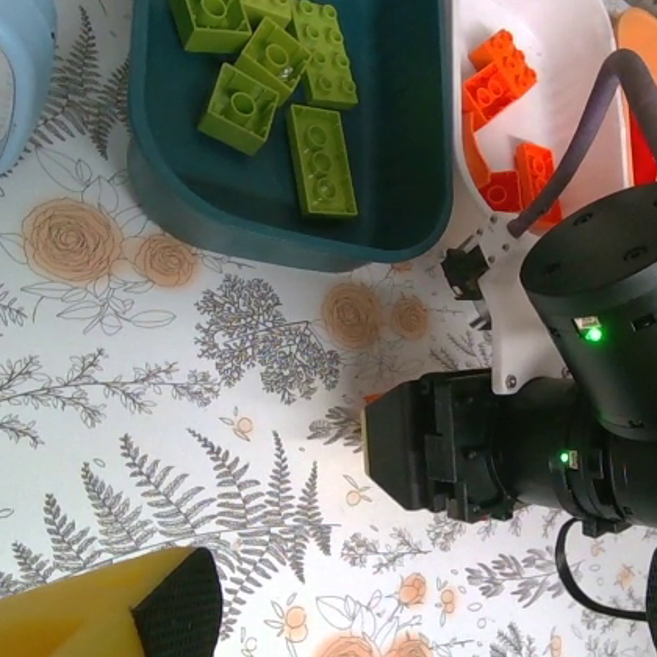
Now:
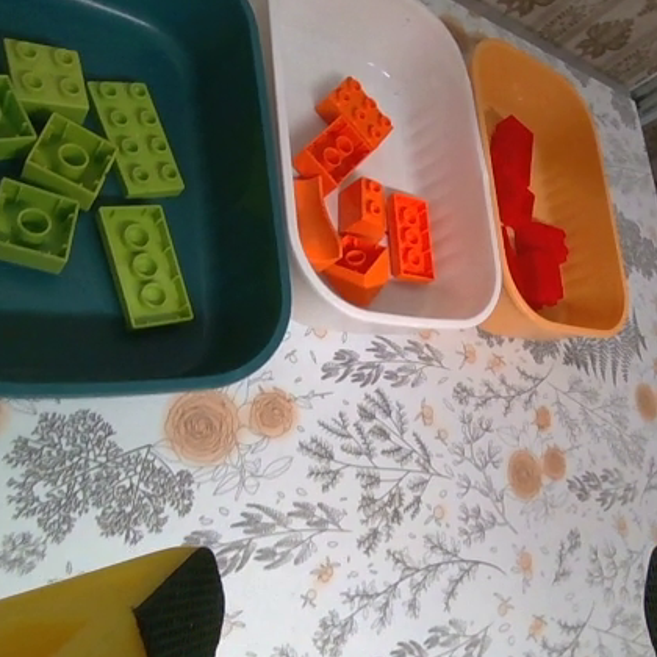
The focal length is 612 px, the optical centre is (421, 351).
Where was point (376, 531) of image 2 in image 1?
hidden
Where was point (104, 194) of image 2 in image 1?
[293, 96]
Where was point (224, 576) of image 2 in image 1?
[358, 452]
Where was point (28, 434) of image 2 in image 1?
[215, 289]
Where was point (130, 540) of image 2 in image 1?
[285, 400]
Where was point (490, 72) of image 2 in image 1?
[630, 43]
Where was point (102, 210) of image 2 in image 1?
[293, 107]
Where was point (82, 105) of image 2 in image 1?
[286, 15]
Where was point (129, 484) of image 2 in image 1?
[288, 351]
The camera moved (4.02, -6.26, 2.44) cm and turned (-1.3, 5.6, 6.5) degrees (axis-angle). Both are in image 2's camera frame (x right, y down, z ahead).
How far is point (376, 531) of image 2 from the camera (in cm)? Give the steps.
Match in image 1: hidden, so can't triangulate
Estimated depth ≈ 38.2 cm
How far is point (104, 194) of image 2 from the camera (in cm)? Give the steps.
Match in image 1: (293, 96)
Lens distortion: small
Without the rotation = (293, 96) rotated by (1.3, -5.6, -6.5) degrees = (197, 92)
Shift in y = 92 - 194 = -102 px
Pixels from centre = 92 - 351 = -259 px
Depth = (focal length · move down - pixels from centre · move ahead) / shift = (612 · (-6.26) - (-259) · 2.44) / (-102) = (-3831.12 - (-631.96)) / (-102) = -3199.16 / (-102) = 31.4 cm
